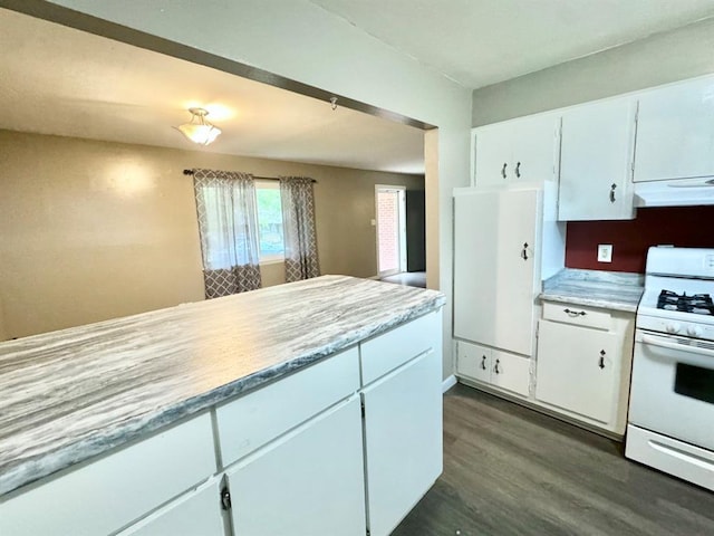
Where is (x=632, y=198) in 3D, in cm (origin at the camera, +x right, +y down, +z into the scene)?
(169, -43, 201)

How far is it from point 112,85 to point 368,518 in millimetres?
2975

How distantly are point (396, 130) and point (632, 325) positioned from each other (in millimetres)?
2746

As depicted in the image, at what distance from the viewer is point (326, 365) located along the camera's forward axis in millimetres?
1048

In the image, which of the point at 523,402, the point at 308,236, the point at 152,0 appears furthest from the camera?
the point at 308,236

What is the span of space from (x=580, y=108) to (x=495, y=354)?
5.80ft

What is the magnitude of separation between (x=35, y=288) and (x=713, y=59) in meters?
5.66

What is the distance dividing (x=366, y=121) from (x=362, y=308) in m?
2.41

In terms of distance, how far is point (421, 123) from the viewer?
7.25 ft

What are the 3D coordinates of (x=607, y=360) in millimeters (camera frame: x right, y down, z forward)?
(1493, 549, 1940)

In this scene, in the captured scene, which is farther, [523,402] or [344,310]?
[523,402]

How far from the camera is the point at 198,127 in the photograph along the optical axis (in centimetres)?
269

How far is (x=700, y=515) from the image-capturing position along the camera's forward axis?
1518 mm

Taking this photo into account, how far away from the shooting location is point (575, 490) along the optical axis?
167 centimetres

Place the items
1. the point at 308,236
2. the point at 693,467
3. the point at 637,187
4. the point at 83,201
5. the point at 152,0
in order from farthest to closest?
1. the point at 308,236
2. the point at 83,201
3. the point at 637,187
4. the point at 693,467
5. the point at 152,0

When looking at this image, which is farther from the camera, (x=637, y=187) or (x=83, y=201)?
(x=83, y=201)

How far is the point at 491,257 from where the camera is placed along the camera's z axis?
2377 millimetres

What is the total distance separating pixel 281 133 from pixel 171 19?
8.60 ft

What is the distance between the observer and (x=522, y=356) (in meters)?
2.31

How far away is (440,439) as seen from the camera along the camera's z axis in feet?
5.36

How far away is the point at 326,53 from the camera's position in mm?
1571

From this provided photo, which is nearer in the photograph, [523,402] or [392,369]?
[392,369]

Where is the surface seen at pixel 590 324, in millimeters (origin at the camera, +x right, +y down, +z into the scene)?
(1424, 343, 1983)
